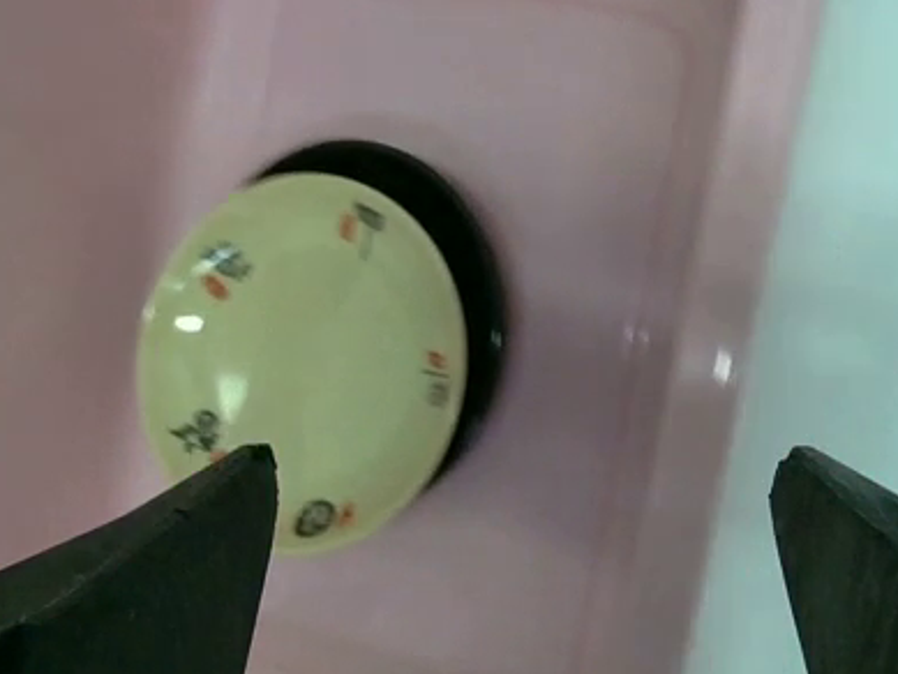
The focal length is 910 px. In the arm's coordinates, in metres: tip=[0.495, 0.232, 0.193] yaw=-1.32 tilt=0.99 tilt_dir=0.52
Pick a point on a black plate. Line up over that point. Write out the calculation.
Black plate: pixel (483, 312)
Spot straight below the gripper: (732, 431)
Gap right in the picture ≈ -0.089 m
Gap up in the picture ≈ 0.046 m
Picture right, in the arm's axes = (cos(yaw), sin(yaw)) = (cos(-1.32), sin(-1.32)) = (0.248, -0.969)
Picture up, in the arm's axes = (-sin(yaw), cos(yaw)) = (0.969, 0.248)
Move = gap right × picture right + gap up × picture up = -0.089 × (0.248, -0.969) + 0.046 × (0.969, 0.248) = (0.023, 0.098) m
Goal = tip + move = (0.495, 0.232) + (0.023, 0.098) = (0.518, 0.330) m
Length of the move = √(0.023² + 0.098²) = 0.101 m
Lined up already (within 0.02 m)? 0.101 ≥ 0.02, so no
